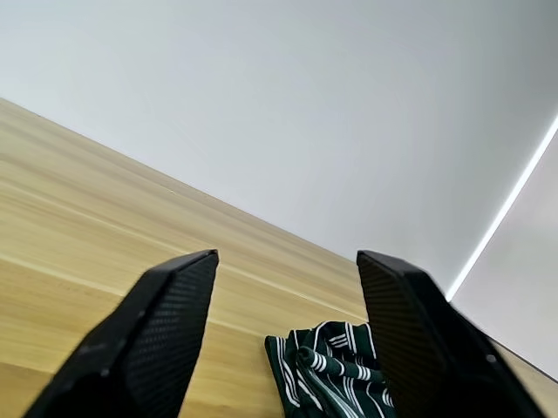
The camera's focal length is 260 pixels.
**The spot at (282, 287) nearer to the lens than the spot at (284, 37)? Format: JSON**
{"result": true}

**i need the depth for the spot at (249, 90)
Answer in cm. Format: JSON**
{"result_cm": 51.7}

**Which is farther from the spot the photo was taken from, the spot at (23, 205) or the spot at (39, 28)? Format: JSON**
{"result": "spot at (39, 28)"}

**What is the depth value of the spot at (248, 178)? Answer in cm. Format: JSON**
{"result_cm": 58.6}

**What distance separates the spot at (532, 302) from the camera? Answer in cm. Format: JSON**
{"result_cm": 69.2}

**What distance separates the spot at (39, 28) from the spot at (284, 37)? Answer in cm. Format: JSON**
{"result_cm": 40.5}

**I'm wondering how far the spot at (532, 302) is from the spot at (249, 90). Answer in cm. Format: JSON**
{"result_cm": 88.2}

